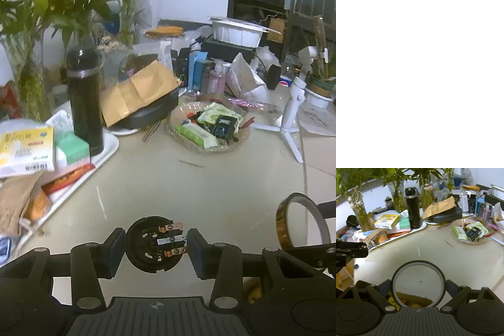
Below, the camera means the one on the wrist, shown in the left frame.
From this vantage point, how far off is the point at (335,120), in cm?
125
Given 60cm, is the point at (290,66) nearer the camera than that?
no
Checking: how far is the point at (118,302) from my camera right now, in cm?
6
Can you estimate how far the point at (118,302) is from the point at (224,187), in cm?
42
Depth reading at the point at (10,233), in cm?
26
